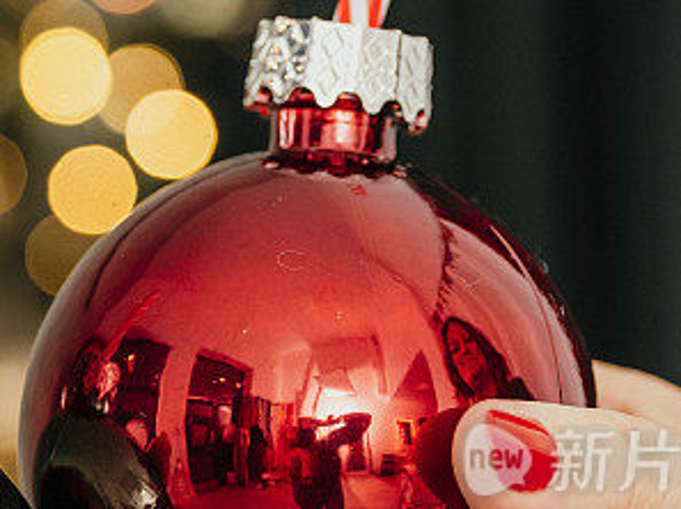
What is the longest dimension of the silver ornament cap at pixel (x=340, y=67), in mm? about 28 millimeters
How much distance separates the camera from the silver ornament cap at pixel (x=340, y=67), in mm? about 412 millimeters
